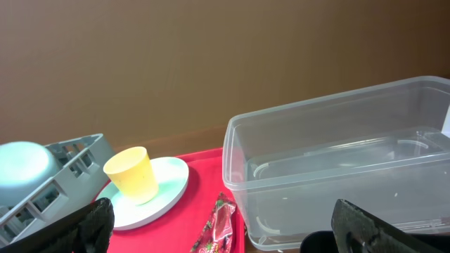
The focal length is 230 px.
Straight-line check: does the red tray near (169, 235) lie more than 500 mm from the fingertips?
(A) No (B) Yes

A

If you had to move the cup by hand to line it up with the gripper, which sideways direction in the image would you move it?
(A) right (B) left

A

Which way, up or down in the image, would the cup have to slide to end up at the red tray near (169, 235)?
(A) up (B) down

B

